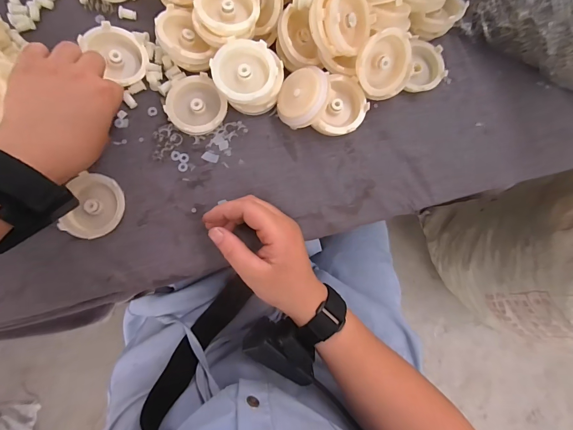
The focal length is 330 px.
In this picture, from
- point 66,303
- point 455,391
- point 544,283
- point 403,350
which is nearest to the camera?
point 66,303

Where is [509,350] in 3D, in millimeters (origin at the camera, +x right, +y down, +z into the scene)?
(723, 438, 1059)

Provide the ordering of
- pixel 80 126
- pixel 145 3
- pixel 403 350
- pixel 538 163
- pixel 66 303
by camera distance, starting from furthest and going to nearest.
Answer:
pixel 403 350
pixel 538 163
pixel 145 3
pixel 66 303
pixel 80 126

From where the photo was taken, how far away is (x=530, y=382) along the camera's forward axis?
1.073 m

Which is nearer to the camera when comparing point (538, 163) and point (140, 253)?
point (140, 253)

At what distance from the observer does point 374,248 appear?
0.497m

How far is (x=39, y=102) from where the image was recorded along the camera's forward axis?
0.745ft

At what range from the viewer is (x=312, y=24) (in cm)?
29.5

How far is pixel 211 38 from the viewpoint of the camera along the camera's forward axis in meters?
0.306

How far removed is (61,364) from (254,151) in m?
0.922

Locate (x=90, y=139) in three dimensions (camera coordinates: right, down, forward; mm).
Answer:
(-150, -58, 249)

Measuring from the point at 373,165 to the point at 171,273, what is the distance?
229 millimetres

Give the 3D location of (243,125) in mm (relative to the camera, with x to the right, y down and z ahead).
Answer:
(-45, -93, 339)

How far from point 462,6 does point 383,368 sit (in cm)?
37.2

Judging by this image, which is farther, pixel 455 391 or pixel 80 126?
pixel 455 391

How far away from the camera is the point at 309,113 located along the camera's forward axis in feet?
1.016

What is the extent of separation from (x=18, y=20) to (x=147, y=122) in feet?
0.537

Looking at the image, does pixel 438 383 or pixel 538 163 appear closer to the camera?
pixel 538 163

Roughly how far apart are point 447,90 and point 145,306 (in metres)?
0.435

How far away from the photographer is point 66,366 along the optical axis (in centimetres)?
89.0

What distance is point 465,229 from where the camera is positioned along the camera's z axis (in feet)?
2.963

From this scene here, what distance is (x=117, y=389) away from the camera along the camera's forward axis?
1.313ft

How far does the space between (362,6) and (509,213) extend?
632 mm
